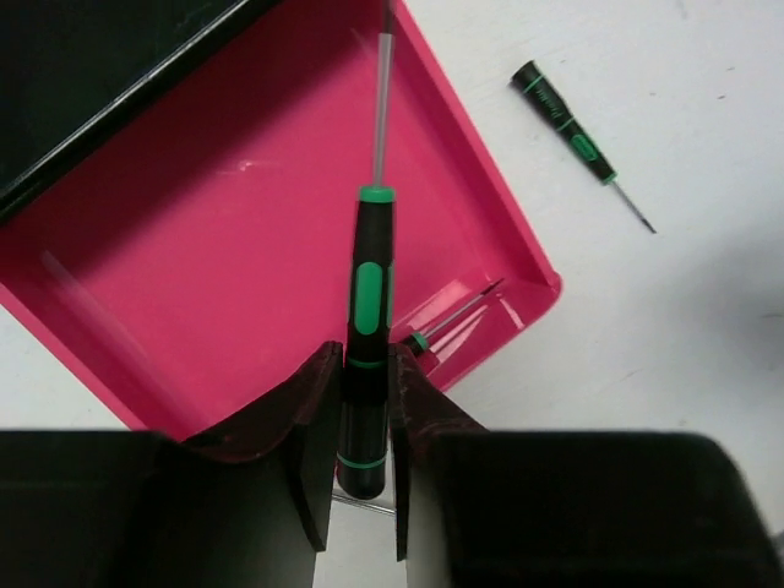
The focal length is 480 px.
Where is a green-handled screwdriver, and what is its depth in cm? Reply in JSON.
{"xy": [529, 80], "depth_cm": 32.0}
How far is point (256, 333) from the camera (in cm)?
20.8
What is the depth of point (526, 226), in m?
0.200
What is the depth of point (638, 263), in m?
0.338
